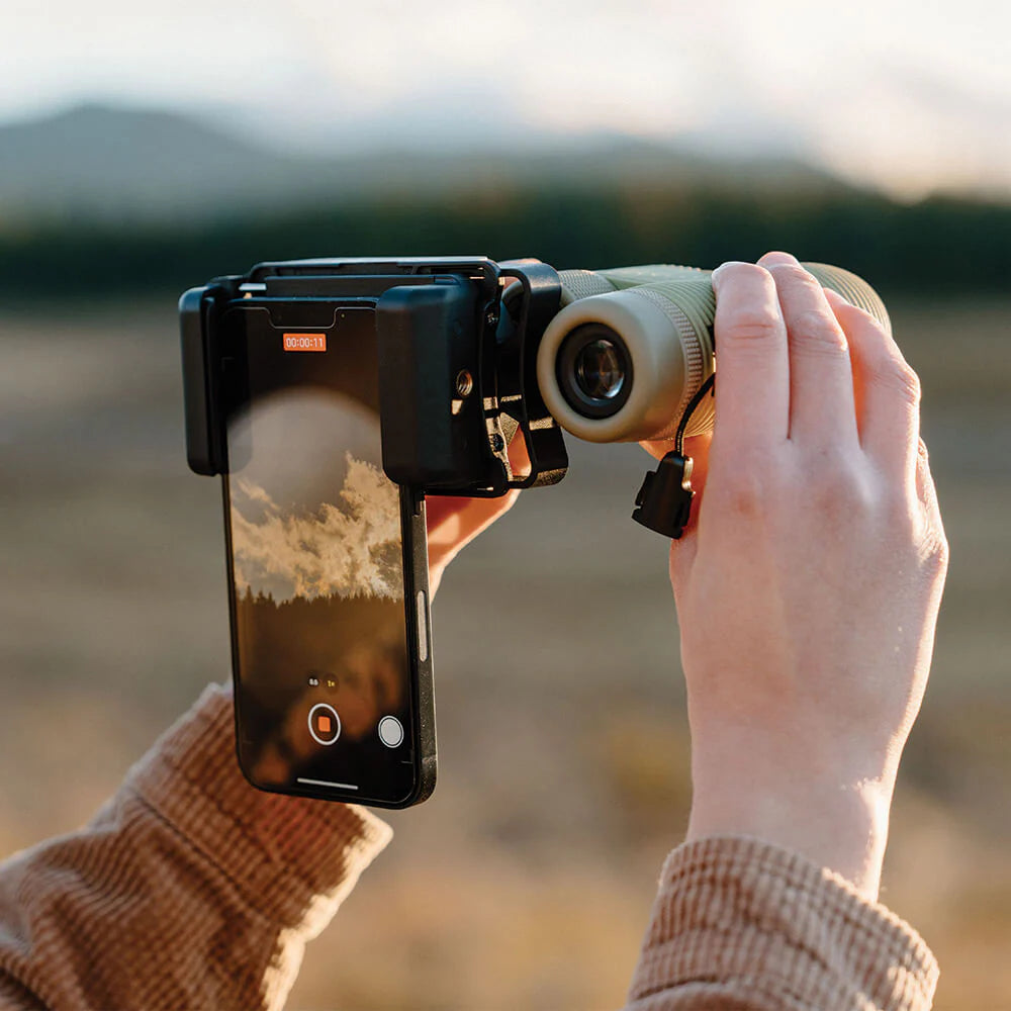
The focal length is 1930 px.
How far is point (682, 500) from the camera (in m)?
0.521
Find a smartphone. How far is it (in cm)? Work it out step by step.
Position in the image: (323, 562)
Edge pixels: (290, 303), (351, 801)
Size in pixels = √((351 − 290)² + (801 − 303)²) = 502 px
True size ≈ 15.3 cm
Depth = focal length × true size / size in pixels = 1930 × 15.3 / 502 = 58.8 cm
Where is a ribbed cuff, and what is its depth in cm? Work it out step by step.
Position in the image: (255, 820)
Edge pixels: (158, 743), (348, 891)
Size in pixels = √((348 − 158)² + (891 − 743)²) = 241 px
True size ≈ 7.8 cm
Depth = focal length × true size / size in pixels = 1930 × 7.8 / 241 = 62.5 cm
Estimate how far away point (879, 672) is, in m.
0.473
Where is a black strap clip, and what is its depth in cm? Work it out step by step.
Position in the image: (666, 496)
Edge pixels: (657, 532), (677, 453)
Size in pixels = √((677 − 657)² + (532 − 453)²) = 81 px
True size ≈ 2.2 cm
Depth = focal length × true size / size in pixels = 1930 × 2.2 / 81 = 52.4 cm
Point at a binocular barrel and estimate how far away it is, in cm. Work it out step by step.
Position in the image: (643, 348)
Edge pixels: (540, 384), (855, 275)
Size in pixels = √((855 − 540)² + (384 − 275)²) = 333 px
True size ≈ 9.3 cm
Depth = focal length × true size / size in pixels = 1930 × 9.3 / 333 = 53.9 cm
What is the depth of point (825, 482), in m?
0.477
